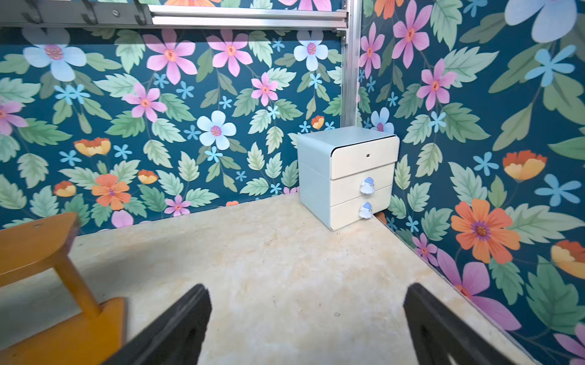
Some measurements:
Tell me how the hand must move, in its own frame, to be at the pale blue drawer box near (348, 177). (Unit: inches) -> Measured from the fingertips in the gripper's own frame, the pale blue drawer box near (348, 177) lies 3.4 inches right, 3.4 inches down and 11.3 inches forward.
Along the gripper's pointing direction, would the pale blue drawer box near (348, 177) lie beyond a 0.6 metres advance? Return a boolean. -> False
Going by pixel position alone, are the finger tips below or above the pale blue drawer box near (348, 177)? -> The finger tips appear below the pale blue drawer box near (348, 177) in the frame.
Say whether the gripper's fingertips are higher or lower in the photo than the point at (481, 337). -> The gripper's fingertips are higher in the photo.
